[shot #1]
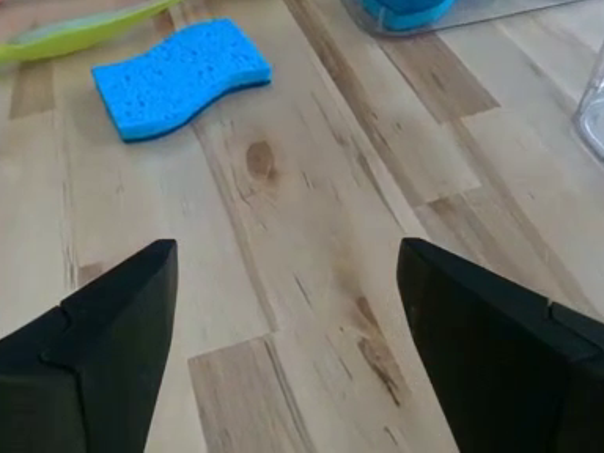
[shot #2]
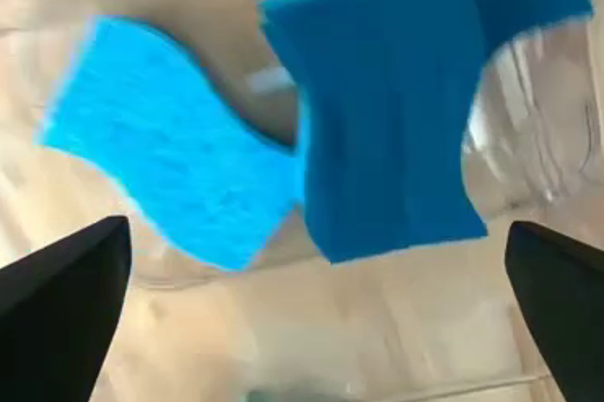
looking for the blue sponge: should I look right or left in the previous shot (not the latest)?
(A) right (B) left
(B)
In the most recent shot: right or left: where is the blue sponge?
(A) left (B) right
(A)
